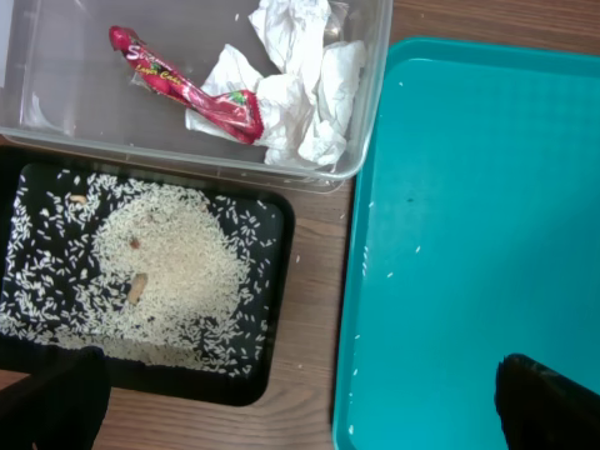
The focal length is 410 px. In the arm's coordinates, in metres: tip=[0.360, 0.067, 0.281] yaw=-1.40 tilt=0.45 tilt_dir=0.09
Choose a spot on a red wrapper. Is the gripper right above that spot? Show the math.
Red wrapper: at (230, 110)
Where the gripper would land: (293, 260)
Gap right in the picture ≈ -0.053 m
Gap up in the picture ≈ 0.129 m
Picture right, in the arm's axes = (cos(yaw), sin(yaw)) = (cos(-1.40), sin(-1.40)) = (0.170, -0.985)
Picture up, in the arm's axes = (-sin(yaw), cos(yaw)) = (0.985, 0.170)
Move = gap right × picture right + gap up × picture up = -0.053 × (0.170, -0.985) + 0.129 × (0.985, 0.170) = (0.118, 0.074) m
Target = tip + move = (0.360, 0.067) + (0.118, 0.074) = (0.478, 0.141) m
Distance to move = √(0.118² + 0.074²) = 0.139 m
Lined up (within 0.02 m)? 0.139 ≥ 0.02, so no
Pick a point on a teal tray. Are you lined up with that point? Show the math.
Teal tray: at (501, 181)
Where the gripper would land: (293, 260)
Gap right in the picture ≈ 0.198 m
Gap up in the picture ≈ 0.075 m
Picture right, in the arm's axes = (cos(yaw), sin(yaw)) = (cos(-1.40), sin(-1.40)) = (0.170, -0.985)
Picture up, in the arm's axes = (-sin(yaw), cos(yaw)) = (0.985, 0.170)
Move = gap right × picture right + gap up × picture up = 0.198 × (0.170, -0.985) + 0.075 × (0.985, 0.170) = (0.108, -0.182) m
Target = tip + move = (0.360, 0.067) + (0.108, -0.182) = (0.468, -0.115) m
Distance to move = √(0.108² + (-0.182)²) = 0.212 m
Lined up (within 0.02 m)? 0.212 ≥ 0.02, so no
